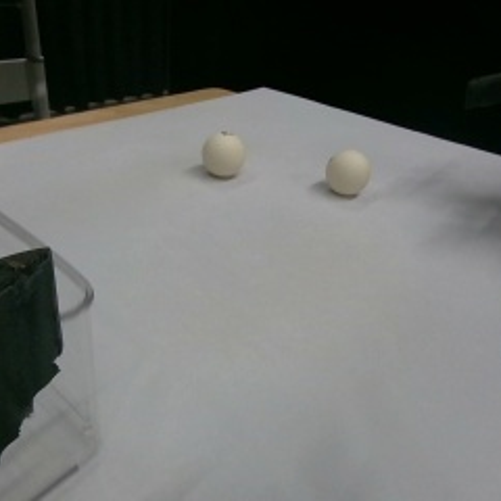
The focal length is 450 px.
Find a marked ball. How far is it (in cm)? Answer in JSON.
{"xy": [222, 155], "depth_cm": 40.3}
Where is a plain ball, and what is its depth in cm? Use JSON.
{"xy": [347, 174], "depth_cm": 39.7}
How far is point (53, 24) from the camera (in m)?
2.000
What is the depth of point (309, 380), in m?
0.231
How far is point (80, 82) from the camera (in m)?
2.322
